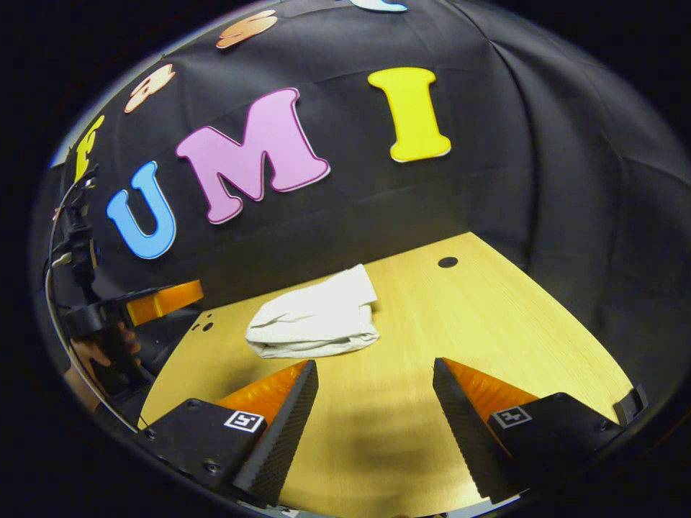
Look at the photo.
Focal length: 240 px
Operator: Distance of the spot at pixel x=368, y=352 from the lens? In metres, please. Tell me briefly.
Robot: The spot at pixel x=368, y=352 is at a depth of 0.413 m.
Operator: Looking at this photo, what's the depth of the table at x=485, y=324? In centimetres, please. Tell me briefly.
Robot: From the viewpoint of this photo, the table at x=485, y=324 is 34.9 cm away.
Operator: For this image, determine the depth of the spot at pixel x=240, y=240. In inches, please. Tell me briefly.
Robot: The spot at pixel x=240, y=240 is at a depth of 26.5 in.
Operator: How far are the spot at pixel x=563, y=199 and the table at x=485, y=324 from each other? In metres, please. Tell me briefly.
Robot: The straight-line distance between the spot at pixel x=563, y=199 and the table at x=485, y=324 is 0.502 m.
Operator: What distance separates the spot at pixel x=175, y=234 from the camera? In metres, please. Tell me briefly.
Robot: Along the camera's viewing axis, the spot at pixel x=175, y=234 is 0.630 m out.
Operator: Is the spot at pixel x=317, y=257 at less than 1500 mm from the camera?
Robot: yes
